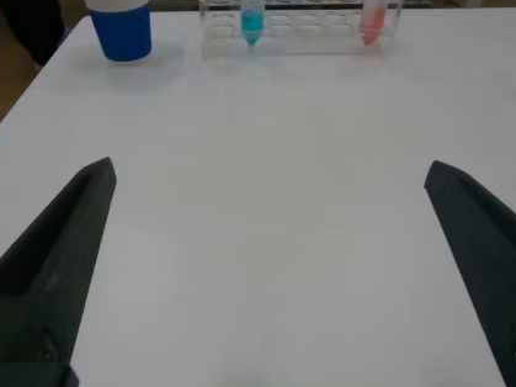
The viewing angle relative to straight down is 45 degrees.
